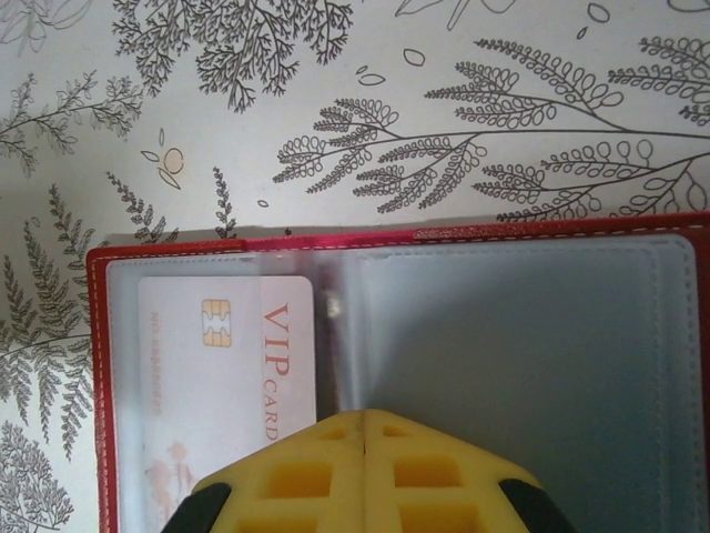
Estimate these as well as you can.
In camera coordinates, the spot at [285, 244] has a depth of 4.2 inches.
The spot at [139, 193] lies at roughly 5.0 inches from the camera.
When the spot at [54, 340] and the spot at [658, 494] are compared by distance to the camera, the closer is the spot at [658, 494].
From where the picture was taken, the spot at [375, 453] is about 2.8 inches away.
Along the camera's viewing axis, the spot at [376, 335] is 3.8 inches out.
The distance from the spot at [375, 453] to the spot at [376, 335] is 1.2 inches.
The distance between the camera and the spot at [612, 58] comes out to 3.0 inches.
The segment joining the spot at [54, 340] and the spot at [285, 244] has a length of 4.0 inches.
